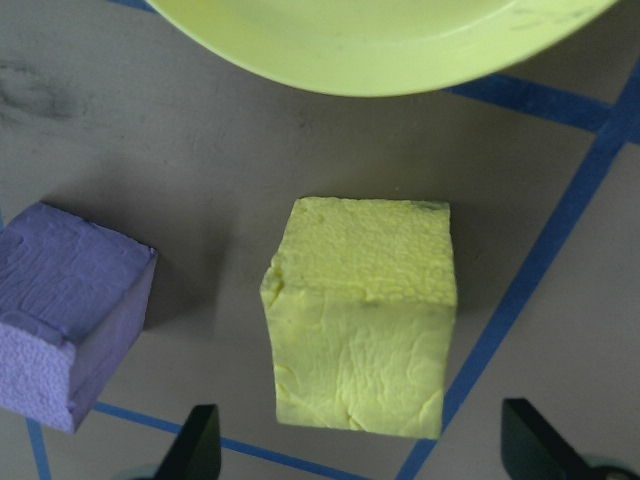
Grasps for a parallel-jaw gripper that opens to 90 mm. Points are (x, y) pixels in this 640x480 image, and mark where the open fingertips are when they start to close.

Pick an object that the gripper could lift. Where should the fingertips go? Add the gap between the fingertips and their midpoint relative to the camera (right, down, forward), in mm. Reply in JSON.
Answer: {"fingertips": [[257, 299], [479, 318]], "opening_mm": 82, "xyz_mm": [15, 26, 172]}

